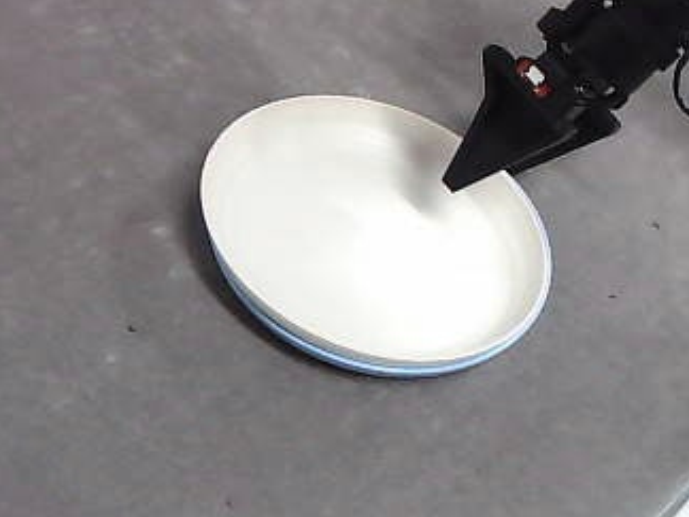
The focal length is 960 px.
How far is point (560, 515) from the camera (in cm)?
49.5
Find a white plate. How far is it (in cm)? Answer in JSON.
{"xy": [339, 230], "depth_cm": 56.3}
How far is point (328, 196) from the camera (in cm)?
57.6
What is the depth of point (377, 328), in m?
0.527
